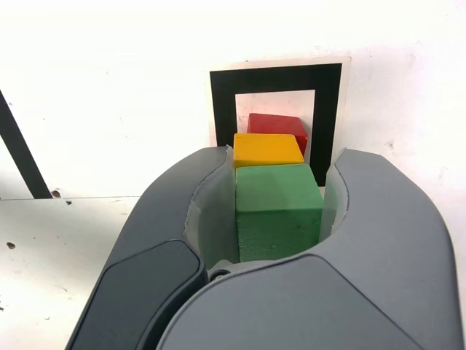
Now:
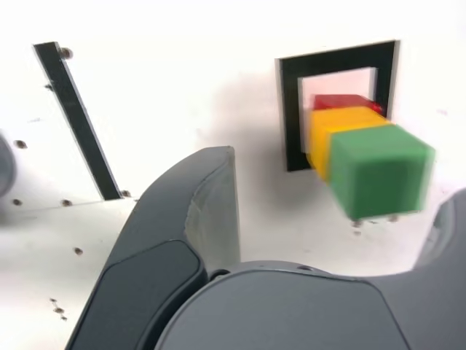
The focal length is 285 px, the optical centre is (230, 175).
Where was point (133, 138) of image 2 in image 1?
[60, 139]
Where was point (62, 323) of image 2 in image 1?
[2, 314]
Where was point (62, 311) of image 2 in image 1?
[0, 303]
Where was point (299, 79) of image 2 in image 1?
[236, 95]
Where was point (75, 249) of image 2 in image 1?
[8, 244]
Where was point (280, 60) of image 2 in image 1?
[213, 73]
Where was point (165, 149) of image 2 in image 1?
[94, 154]
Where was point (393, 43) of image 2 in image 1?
[340, 65]
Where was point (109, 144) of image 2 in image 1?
[35, 142]
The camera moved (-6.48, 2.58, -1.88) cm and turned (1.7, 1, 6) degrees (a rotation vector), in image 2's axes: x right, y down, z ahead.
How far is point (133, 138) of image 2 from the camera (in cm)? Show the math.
In image 1: (60, 139)
Lens distortion: small
Corrected for the turn = (60, 139) rotated by (-1.7, -1, -6) degrees = (51, 166)
Parallax in x = 51 - 133 = -82 px
Pixels from centre = 51 - 230 = -179 px
Depth = (focal length * move right - pixels from centre * move ahead) / parallax = (285 * (-6.48) - (-179) * (-1.88)) / (-82) = (-1846.8 - 336.52) / (-82) = -2183.32 / (-82) = 26.6 cm
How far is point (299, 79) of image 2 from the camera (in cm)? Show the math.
In image 1: (236, 95)
Lens distortion: small
Corrected for the turn = (236, 95) rotated by (-1.7, -1, -6) degrees = (223, 104)
Parallax in x = 223 - 299 = -76 px
Pixels from centre = 223 - 230 = -7 px
Depth = (focal length * move right - pixels from centre * move ahead) / parallax = (285 * (-6.48) - (-7) * (-1.88)) / (-76) = (-1846.8 - 13.16) / (-76) = -1859.96 / (-76) = 24.5 cm
